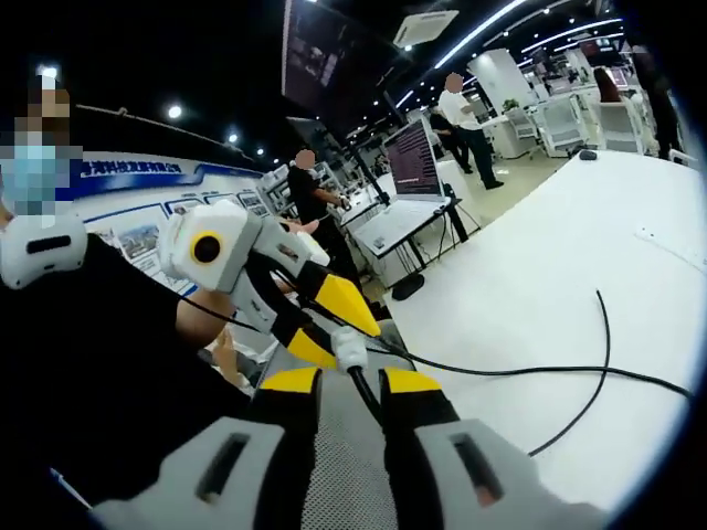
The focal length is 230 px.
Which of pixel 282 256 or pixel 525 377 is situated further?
pixel 525 377

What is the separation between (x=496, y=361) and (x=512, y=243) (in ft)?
1.13

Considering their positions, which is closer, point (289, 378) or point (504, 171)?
point (289, 378)

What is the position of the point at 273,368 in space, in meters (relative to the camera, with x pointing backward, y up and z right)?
(-0.248, -0.120, -0.095)

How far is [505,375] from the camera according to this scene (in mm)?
268

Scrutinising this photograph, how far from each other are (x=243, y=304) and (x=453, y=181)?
7.010 feet

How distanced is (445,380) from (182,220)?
0.41 m

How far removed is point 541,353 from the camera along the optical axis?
0.25 metres

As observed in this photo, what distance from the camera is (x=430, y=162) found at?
0.56 m

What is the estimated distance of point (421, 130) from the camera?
1.736ft

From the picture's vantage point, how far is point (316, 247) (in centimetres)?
17.0

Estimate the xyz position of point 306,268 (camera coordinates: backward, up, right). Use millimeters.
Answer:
(-160, -1, -32)

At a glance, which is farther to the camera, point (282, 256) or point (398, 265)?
point (398, 265)

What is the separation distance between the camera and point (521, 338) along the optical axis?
0.30 meters

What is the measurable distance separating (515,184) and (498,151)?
1.54 metres

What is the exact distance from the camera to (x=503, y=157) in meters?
3.25

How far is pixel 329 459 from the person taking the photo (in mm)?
186
